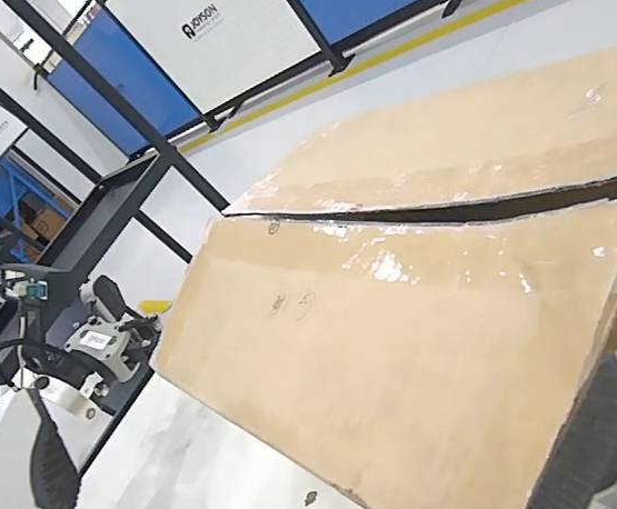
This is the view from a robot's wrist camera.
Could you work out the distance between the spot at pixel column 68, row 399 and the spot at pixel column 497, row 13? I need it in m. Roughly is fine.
2.36
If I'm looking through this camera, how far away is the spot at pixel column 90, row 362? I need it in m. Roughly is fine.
0.52
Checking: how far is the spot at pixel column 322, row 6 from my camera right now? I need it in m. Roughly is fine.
2.95
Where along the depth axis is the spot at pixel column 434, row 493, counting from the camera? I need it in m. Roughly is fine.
0.16
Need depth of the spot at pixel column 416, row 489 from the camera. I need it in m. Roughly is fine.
0.17
